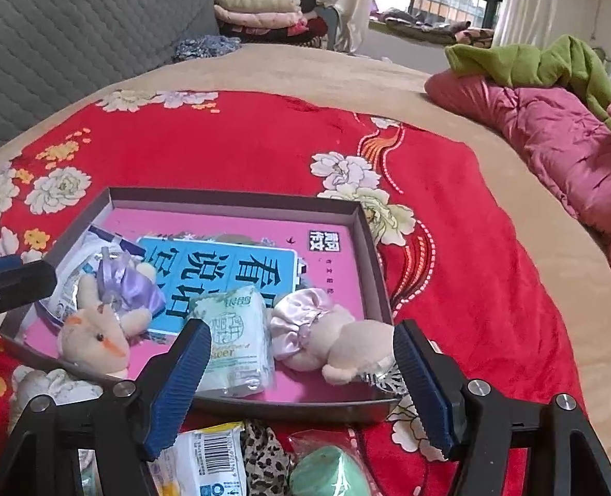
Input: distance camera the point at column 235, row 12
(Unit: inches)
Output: Close to 55.8 inches.
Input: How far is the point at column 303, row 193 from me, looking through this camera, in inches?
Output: About 15.8 inches.
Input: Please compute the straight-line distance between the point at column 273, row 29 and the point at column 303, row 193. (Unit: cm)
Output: Around 160.0 centimeters.
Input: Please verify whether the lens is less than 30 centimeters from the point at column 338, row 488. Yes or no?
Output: Yes
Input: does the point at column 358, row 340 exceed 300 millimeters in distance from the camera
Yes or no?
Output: No
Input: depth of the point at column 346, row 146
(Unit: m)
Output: Roughly 0.504 meters.
